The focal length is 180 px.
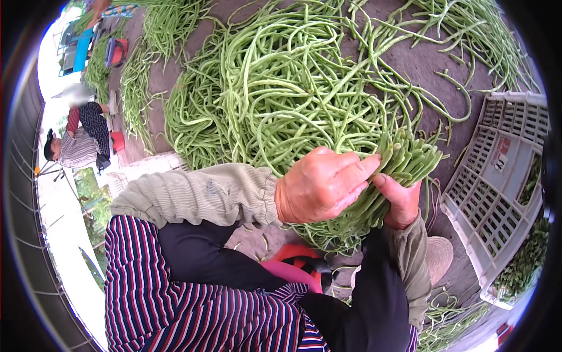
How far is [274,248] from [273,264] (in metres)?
0.187

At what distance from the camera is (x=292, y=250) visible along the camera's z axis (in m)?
0.584

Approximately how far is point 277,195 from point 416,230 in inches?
8.01

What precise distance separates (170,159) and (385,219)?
2.277 feet

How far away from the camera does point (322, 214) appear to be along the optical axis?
183 mm

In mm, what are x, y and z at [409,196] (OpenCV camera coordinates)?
(157, 24, 182)

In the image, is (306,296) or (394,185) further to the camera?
(306,296)

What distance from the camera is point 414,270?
7.98 inches

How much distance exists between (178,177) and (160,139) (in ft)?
2.503

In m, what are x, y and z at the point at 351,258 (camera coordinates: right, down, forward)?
(0.237, 0.278, 0.540)

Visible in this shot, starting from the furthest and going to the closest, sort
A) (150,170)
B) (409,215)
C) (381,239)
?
(150,170) → (381,239) → (409,215)

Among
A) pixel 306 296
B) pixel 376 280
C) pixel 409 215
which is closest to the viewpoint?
pixel 409 215

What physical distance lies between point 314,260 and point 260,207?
1.352 feet

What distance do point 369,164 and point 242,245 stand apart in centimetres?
72.2

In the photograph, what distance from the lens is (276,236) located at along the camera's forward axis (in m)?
0.643

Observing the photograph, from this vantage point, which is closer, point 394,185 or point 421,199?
point 394,185

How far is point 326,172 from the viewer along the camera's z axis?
16.7 centimetres

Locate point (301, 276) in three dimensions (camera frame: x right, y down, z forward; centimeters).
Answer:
(5.7, 28.7, 46.5)

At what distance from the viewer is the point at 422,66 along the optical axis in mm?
280

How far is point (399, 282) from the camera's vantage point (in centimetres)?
19.9

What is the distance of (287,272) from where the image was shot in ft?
1.536

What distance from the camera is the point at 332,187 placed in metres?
0.158
